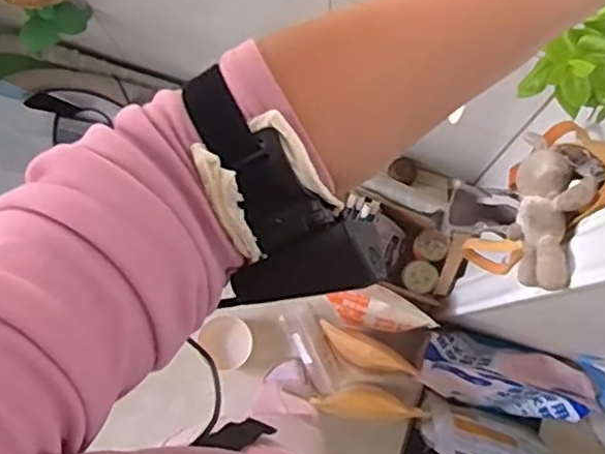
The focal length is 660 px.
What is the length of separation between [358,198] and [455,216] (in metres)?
0.463

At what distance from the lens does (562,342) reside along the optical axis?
1.157 meters

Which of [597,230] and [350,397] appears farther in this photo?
[350,397]

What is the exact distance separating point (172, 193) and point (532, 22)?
6.64 inches

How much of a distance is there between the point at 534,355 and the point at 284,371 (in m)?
0.485

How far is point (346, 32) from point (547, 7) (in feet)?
0.279

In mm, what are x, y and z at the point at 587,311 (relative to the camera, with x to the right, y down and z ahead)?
(484, 144, 1116)

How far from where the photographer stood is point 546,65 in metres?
0.459

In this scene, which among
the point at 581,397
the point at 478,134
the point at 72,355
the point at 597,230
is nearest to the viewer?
the point at 72,355

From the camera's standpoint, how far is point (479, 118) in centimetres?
134.7

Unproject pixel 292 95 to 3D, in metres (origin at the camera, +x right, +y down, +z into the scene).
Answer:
(-0.004, -0.057, 0.286)

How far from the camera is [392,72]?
0.936 feet

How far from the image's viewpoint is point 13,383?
218 millimetres

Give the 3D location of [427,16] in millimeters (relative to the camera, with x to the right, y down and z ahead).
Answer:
(53, -90, 281)

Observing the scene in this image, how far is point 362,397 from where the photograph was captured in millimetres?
1158

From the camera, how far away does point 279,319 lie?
1.370 metres

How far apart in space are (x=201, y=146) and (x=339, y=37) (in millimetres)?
76

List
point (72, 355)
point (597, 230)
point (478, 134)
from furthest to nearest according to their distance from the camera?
1. point (478, 134)
2. point (597, 230)
3. point (72, 355)

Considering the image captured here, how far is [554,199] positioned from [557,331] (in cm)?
63.0

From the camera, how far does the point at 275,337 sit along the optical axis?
1.365 meters

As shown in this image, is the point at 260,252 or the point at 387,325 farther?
the point at 387,325

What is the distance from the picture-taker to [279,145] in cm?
28.4

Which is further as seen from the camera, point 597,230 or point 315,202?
point 597,230
